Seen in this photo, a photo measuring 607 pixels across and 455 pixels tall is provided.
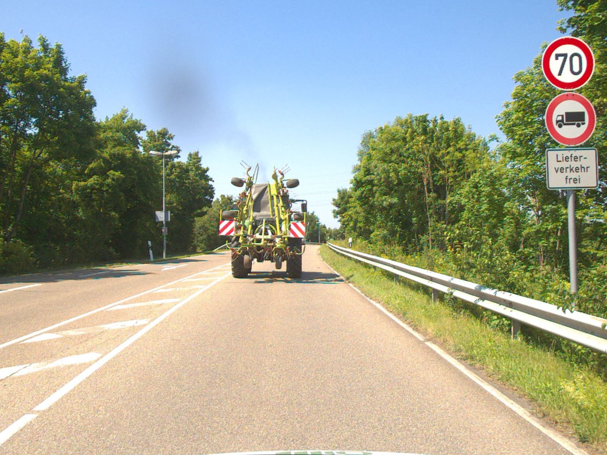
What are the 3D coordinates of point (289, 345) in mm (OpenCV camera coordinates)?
(-187, 1489, 8081)

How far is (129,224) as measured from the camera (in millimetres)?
45058

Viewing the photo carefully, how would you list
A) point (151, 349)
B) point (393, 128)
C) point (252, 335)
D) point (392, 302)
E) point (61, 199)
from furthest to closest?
point (393, 128) → point (61, 199) → point (392, 302) → point (252, 335) → point (151, 349)

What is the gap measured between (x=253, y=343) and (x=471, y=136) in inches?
1263

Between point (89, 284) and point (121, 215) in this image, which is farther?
point (121, 215)

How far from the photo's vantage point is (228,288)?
16352 mm

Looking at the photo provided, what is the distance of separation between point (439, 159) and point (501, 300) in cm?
2814

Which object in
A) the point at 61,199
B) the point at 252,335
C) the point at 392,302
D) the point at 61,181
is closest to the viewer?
the point at 252,335

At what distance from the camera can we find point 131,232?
4521 cm

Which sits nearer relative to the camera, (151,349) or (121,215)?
(151,349)

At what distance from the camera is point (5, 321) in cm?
1005

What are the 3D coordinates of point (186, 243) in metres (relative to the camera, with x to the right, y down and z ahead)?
(-11.94, 1.60, 62.12)

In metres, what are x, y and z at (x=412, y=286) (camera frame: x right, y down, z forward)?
(2.54, 1.30, 14.30)

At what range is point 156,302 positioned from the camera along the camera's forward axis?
42.4 ft

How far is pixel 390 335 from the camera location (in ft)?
29.2

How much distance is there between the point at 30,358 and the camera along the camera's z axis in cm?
726

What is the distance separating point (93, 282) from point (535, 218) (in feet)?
51.5

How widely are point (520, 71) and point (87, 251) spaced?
114 feet

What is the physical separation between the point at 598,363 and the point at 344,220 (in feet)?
211

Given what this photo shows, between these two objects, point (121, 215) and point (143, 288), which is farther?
point (121, 215)

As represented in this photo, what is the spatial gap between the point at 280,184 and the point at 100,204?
2579 centimetres

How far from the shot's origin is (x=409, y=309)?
439 inches

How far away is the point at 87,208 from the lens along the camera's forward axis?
1509 inches
